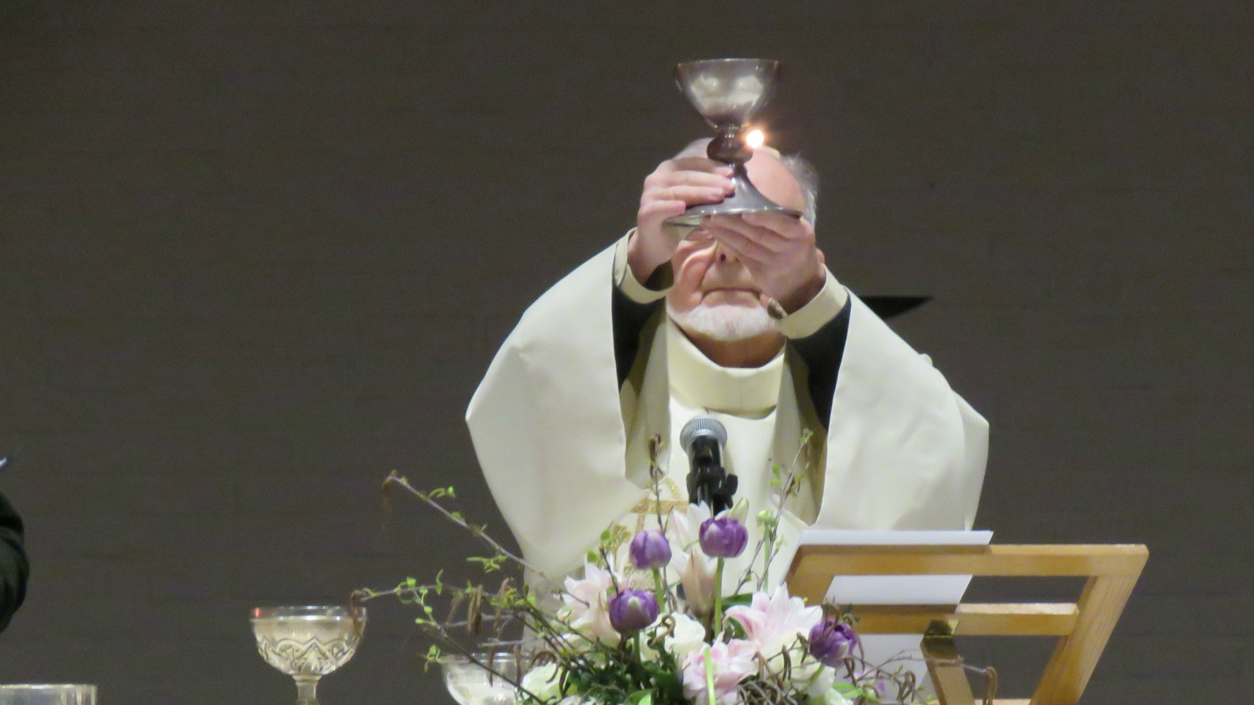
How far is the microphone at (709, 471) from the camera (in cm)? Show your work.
Edges: (702, 415), (716, 514)
Real span across the line of sight ≈ 9.8 cm
Span in pixels = √((716 - 702)² + (514 - 415)²) = 100 px
Focal length ≈ 9780 px
Distance = focal length × real span / span in pixels = 9780 × 9.8 / 100 = 958.4 cm
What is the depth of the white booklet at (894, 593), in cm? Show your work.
Edges: (798, 540), (990, 540)
Real span across the line of sight ≈ 19.2 cm
Span in pixels = 990 - 798 = 192 px
Distance = focal length × real span / span in pixels = 9780 × 19.2 / 192 = 978.0 cm
